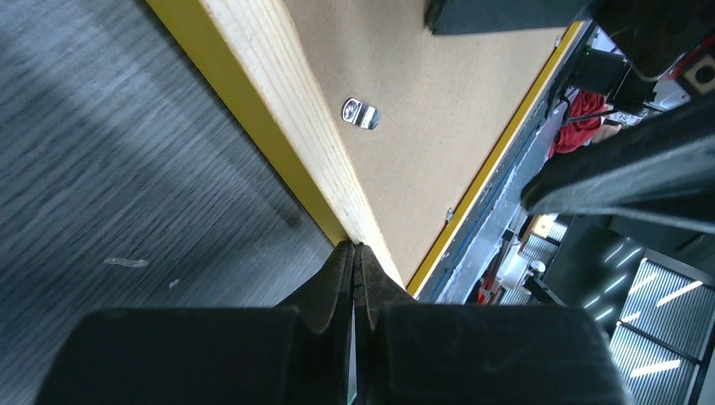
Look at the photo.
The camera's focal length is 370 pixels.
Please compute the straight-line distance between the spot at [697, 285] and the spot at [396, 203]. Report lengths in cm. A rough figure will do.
approximately 480 cm
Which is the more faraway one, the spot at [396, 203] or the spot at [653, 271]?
the spot at [653, 271]
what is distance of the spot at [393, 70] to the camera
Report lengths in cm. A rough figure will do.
approximately 14 cm
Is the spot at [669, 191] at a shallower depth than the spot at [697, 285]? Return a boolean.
true
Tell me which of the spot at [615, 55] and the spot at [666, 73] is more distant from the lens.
the spot at [615, 55]
